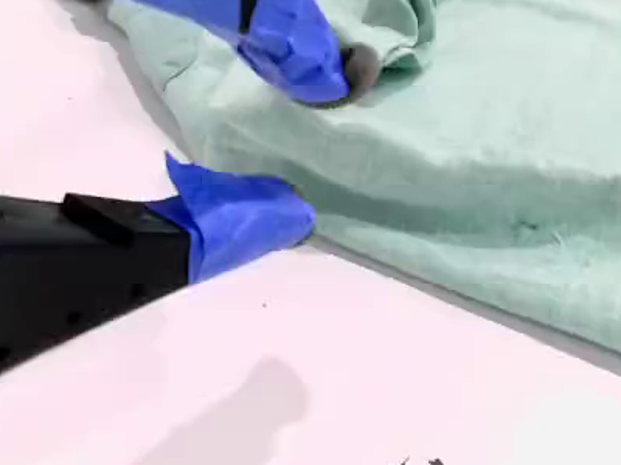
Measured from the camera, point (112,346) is 16.8 cm away.
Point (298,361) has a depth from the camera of 15.8 cm.
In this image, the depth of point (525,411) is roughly 14.1 cm.
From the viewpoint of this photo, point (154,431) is 14.8 cm away.
